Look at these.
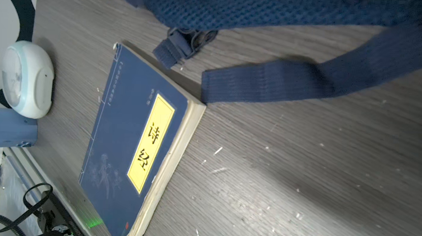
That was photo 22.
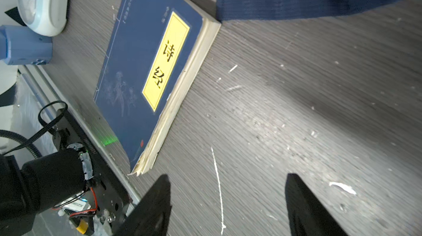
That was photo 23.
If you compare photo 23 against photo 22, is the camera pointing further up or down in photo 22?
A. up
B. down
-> A.
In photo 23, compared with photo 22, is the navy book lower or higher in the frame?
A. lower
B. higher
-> B.
